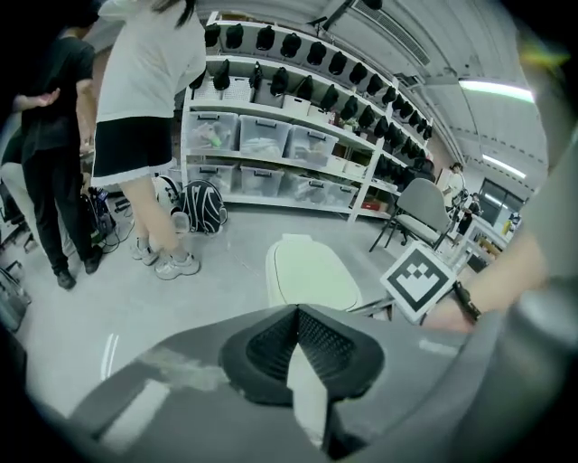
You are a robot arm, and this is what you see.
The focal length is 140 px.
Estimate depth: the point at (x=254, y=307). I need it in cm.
61.2 cm
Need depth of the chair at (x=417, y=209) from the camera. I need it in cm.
75.9 cm
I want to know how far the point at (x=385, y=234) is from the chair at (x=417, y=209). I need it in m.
1.011 m
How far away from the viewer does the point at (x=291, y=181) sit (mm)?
1308 mm
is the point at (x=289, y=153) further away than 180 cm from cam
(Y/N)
N
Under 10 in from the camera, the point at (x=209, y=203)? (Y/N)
N
